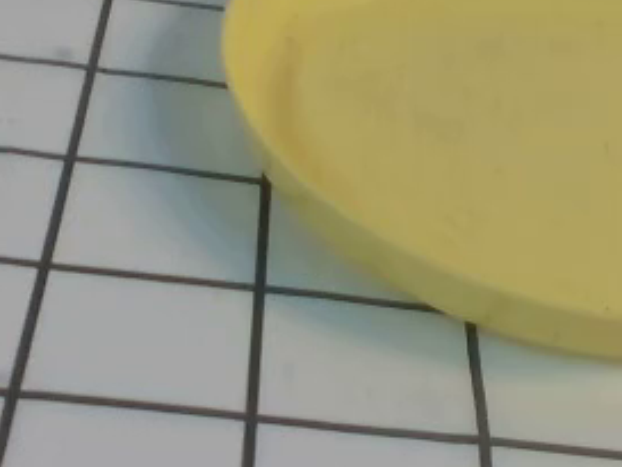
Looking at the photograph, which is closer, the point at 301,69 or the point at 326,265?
the point at 326,265

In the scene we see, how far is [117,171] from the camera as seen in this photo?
13.48 inches

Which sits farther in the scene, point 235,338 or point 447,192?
point 447,192

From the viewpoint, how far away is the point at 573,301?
0.320 metres

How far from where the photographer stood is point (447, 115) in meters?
0.374

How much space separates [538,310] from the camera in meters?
0.292

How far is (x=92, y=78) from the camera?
372 mm

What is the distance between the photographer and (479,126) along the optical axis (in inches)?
14.59

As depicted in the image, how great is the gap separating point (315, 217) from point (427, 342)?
3.9cm

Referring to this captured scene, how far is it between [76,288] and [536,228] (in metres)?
0.114

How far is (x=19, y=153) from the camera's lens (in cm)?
34.4

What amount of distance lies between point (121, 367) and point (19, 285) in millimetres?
34

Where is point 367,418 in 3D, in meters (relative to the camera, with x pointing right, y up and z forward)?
(0.012, -0.039, 0.288)

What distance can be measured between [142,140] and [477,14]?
0.119m

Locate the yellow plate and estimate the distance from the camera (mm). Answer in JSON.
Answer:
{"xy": [584, 126], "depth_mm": 376}

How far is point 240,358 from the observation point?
0.297m

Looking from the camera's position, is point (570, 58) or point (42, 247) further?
point (570, 58)

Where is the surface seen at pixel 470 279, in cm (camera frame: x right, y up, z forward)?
(3.4, -1.0, 29.4)
